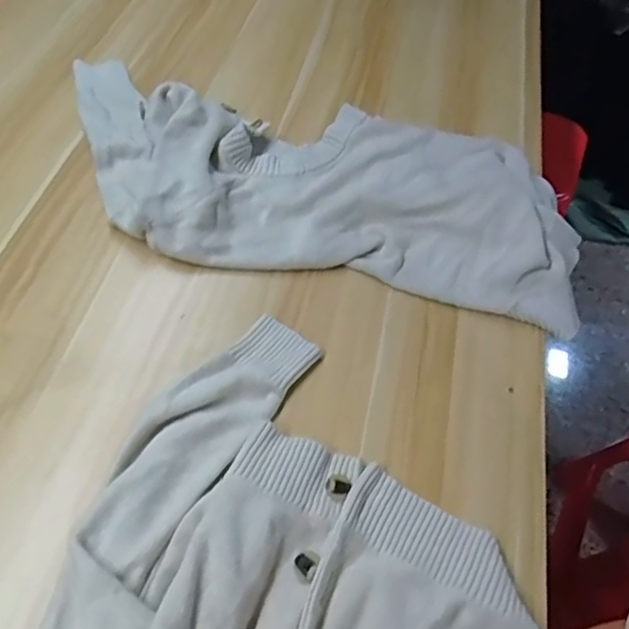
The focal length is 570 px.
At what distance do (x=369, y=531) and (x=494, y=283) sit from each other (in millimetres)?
351

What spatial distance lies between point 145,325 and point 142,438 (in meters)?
0.141

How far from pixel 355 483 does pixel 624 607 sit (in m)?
0.652

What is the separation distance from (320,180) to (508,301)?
302 mm

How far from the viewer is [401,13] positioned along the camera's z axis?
3.608ft

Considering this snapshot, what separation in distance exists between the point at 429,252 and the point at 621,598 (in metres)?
0.680

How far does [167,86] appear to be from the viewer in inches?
33.93

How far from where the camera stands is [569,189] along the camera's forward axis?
122.6cm

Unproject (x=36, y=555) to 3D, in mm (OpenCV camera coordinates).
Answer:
(-254, 220, 524)

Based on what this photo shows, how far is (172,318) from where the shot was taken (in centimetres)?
68.6

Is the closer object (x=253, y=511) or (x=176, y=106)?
(x=253, y=511)

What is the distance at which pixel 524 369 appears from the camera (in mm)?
680

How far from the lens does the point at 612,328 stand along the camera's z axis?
158.9 centimetres

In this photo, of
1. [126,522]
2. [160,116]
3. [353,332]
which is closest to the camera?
[126,522]

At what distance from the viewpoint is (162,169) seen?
0.761 m

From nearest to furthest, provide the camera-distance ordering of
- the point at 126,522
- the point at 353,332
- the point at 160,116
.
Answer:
the point at 126,522
the point at 353,332
the point at 160,116

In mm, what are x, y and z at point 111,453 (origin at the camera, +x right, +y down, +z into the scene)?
(-206, 141, 580)

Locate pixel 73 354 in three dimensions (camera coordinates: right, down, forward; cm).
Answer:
(-26.6, 4.4, 63.2)

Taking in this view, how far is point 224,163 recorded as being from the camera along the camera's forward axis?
0.804 m

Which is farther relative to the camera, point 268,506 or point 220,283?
point 220,283

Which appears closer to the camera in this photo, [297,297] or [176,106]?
[297,297]

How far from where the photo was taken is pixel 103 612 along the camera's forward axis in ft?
1.596

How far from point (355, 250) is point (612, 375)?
107.1 cm
